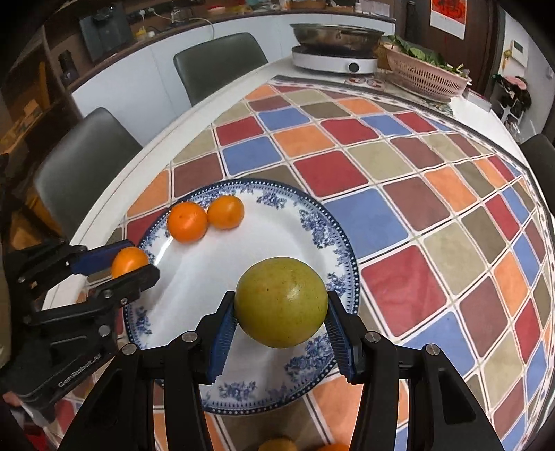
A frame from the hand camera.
1. So how far away from us is the blue-and-white plate in this picture?
about 195 mm
2. What's the grasp width for the large green-yellow fruit located at (280, 295)?
about 43 mm
